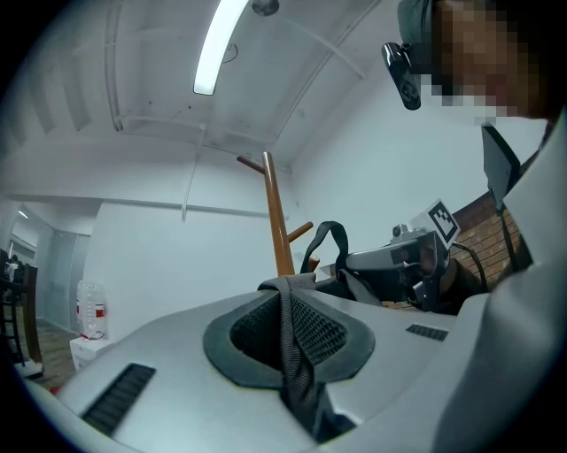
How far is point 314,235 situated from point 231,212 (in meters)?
1.00

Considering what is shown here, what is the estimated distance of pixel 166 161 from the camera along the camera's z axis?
1219mm

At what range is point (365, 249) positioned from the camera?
1.04m

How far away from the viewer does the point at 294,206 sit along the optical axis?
191.8cm

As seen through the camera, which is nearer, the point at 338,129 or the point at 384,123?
the point at 384,123

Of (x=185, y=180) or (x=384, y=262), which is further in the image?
(x=185, y=180)

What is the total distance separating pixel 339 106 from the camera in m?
1.25

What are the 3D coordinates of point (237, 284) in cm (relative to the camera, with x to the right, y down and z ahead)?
(-44.7, 57.3, 118.3)

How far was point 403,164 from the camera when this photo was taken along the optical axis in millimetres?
765

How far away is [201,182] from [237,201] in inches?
18.91

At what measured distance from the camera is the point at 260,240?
148.6cm

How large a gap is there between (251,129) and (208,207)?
128.4 cm

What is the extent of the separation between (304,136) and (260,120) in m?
0.65

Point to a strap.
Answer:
(297, 355)

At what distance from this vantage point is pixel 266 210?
5.410ft

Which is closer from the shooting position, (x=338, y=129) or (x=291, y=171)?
(x=338, y=129)

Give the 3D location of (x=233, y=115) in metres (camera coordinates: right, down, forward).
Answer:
(-0.681, -1.457, 1.431)

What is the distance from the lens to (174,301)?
84.8 centimetres
